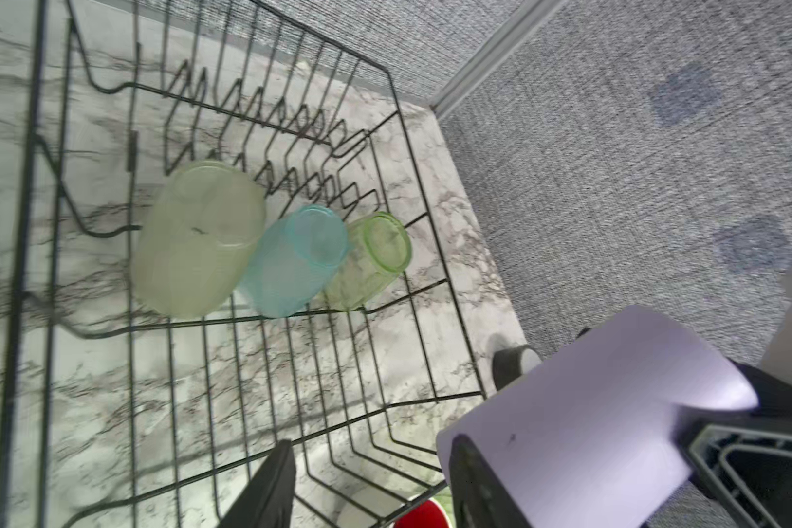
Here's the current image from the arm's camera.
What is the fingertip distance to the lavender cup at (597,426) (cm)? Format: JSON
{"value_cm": 10.7}
